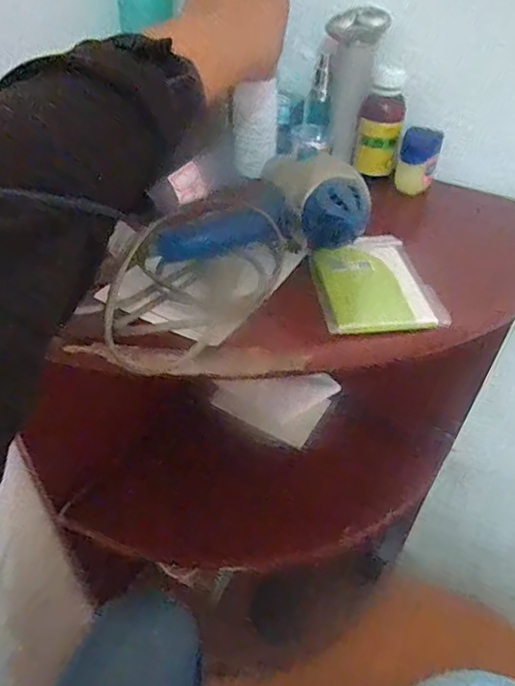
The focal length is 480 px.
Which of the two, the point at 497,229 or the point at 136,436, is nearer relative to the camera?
the point at 497,229

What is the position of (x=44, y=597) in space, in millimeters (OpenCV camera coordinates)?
(-280, 335, 634)

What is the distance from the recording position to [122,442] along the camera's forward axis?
1.968 feet

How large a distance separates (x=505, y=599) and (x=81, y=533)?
2.231 ft

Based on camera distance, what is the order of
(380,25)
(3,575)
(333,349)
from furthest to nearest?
(3,575), (380,25), (333,349)

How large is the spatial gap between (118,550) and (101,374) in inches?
8.81

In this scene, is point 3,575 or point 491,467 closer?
point 3,575

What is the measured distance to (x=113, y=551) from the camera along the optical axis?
0.594 meters

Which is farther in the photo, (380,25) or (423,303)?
(380,25)

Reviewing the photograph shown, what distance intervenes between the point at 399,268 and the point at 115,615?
401 mm

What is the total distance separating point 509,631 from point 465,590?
82 mm

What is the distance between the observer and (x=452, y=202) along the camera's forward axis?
51.0 centimetres

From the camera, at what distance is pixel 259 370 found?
1.028 feet

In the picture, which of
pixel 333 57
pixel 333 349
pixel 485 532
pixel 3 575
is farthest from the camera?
pixel 485 532

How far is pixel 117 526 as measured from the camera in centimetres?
59.8

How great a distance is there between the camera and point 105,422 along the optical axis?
1.909 feet

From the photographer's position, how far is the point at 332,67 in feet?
1.582

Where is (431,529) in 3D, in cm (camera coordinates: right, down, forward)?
(32.5, 34.9, 89.9)

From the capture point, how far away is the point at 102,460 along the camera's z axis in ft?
1.926

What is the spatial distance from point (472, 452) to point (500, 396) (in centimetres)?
11.3

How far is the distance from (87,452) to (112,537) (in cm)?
11.5

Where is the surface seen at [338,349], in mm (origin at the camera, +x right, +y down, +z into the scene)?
(54, 4, 320)

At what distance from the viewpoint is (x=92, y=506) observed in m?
0.582
